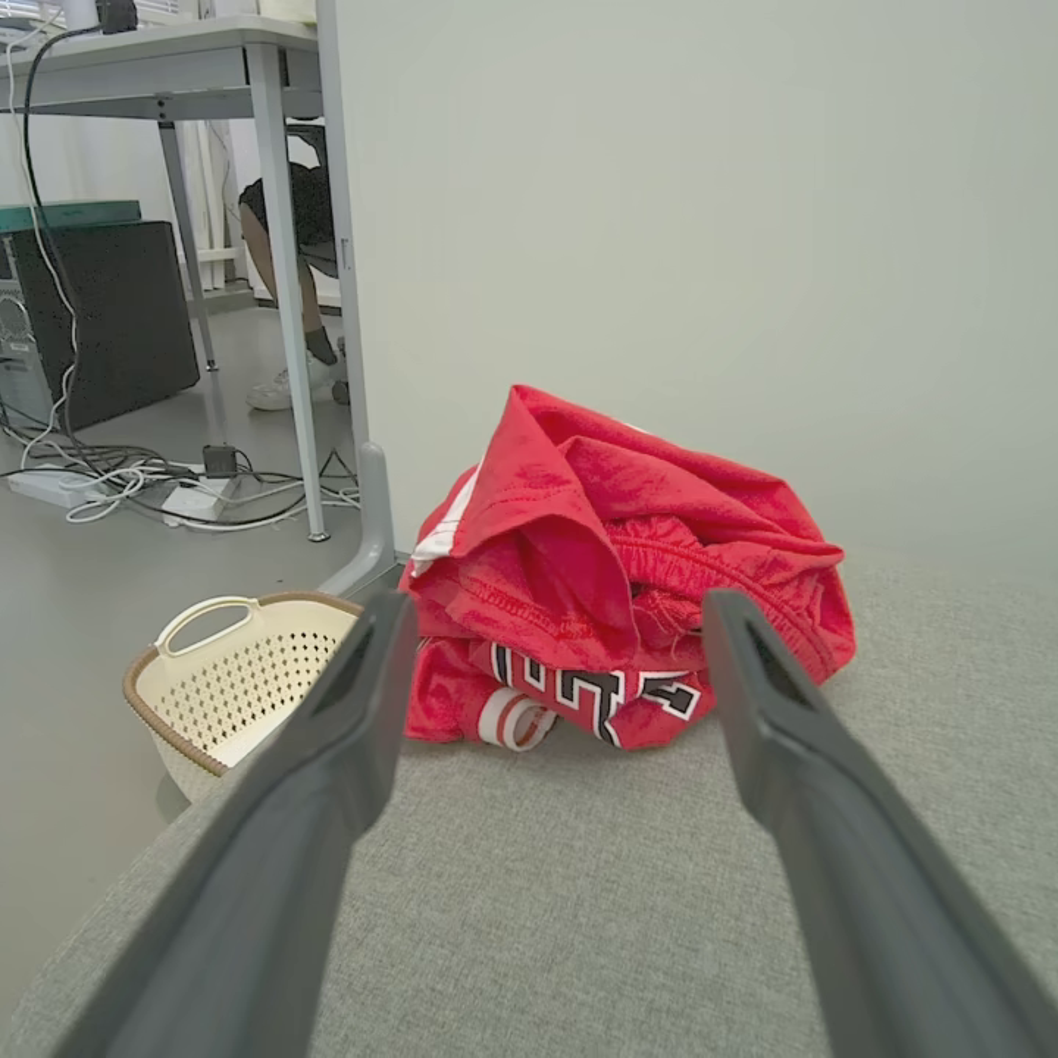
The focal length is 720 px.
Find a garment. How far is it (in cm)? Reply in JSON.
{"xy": [619, 588], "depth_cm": 24.0}
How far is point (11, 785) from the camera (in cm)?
82.1
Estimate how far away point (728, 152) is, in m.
0.717
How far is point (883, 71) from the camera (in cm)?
63.9
